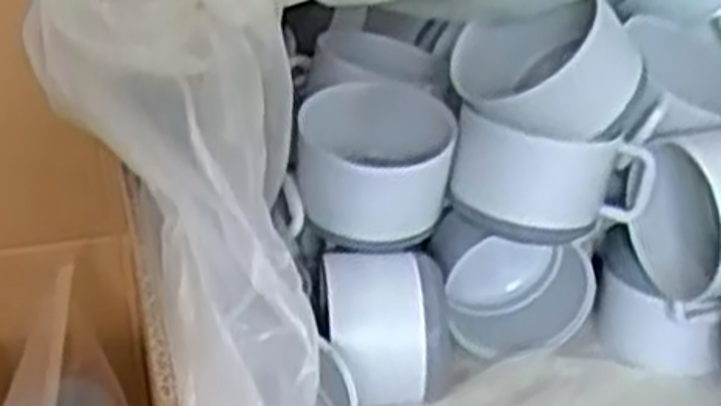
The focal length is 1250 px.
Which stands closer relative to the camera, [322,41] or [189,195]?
[189,195]

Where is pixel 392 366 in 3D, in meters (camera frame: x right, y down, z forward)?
(0.017, 0.089, 0.687)

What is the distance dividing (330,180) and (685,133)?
196 mm

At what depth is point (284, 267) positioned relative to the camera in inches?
21.03

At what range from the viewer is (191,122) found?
0.510 meters

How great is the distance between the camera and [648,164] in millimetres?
706

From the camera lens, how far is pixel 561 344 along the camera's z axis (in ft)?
2.514

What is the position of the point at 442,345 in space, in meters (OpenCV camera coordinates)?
(0.045, 0.079, 0.701)

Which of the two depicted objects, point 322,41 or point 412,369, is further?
point 322,41

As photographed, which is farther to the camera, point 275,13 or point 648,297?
point 648,297

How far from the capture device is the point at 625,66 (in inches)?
26.55

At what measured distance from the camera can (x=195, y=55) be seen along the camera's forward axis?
53.2 cm

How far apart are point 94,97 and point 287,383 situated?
15.0 cm

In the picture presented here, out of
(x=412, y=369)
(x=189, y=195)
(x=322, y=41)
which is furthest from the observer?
(x=322, y=41)

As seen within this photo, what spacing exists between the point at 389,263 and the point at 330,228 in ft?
0.130

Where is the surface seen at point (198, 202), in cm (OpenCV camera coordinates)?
(-6.6, 0.0, 51.1)

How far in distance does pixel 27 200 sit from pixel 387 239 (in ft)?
1.975

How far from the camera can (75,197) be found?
120.4 cm

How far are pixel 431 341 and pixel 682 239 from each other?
15.1 centimetres

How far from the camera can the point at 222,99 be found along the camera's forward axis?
0.518m

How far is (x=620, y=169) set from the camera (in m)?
0.713

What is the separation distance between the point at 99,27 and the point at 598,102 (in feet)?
0.928

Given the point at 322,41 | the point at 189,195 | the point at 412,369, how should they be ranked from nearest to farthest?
the point at 189,195 → the point at 412,369 → the point at 322,41
